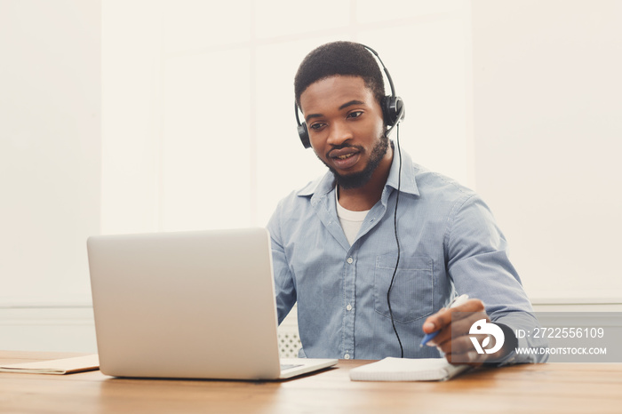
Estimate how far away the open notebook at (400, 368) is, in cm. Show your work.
Endpoints: (351, 370), (466, 369)
Physical size ≈ 17.0 cm
Size in the image = √((466 − 351)² + (370 − 369)²) = 115 px
Focal length ≈ 580 px
Depth = focal length × physical size ÷ size in the image = 580 × 17.0 ÷ 115 = 85.7 cm
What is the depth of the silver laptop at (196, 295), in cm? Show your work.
Endpoints: (102, 372), (336, 359)
Physical size ≈ 35.5 cm
Size in the image = √((336 − 102)² + (372 − 359)²) = 234 px
Depth = focal length × physical size ÷ size in the image = 580 × 35.5 ÷ 234 = 88.0 cm
